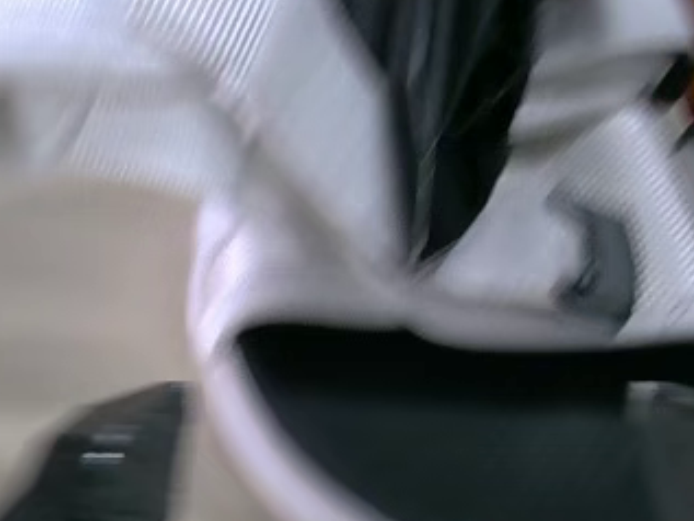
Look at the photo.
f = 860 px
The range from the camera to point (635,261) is 17.4 centimetres.
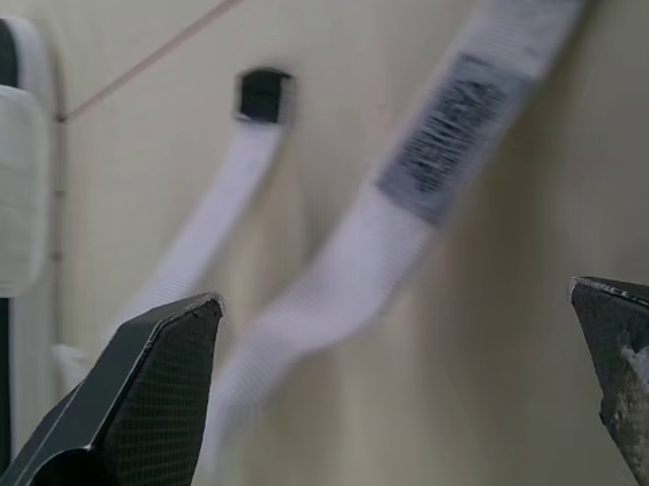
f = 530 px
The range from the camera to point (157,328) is 7.7 centimetres.
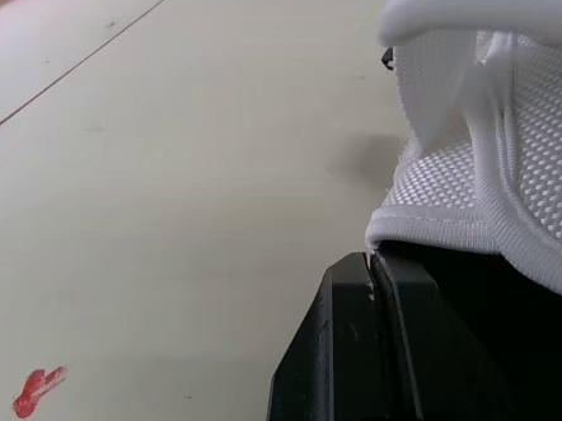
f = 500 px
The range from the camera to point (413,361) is 5.9 centimetres.
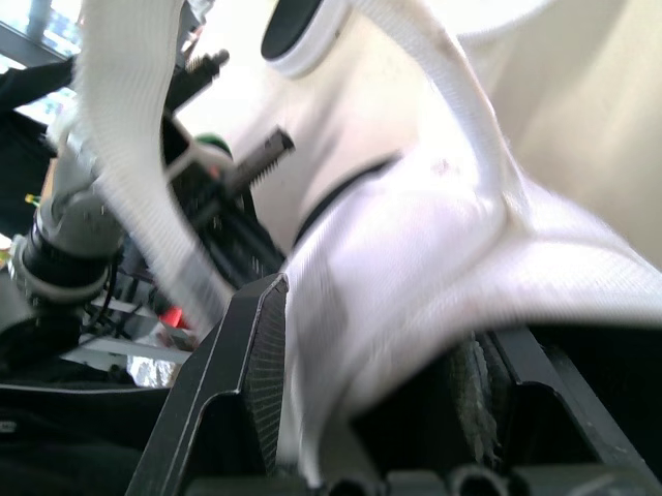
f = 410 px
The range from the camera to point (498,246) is 7.5 centimetres.
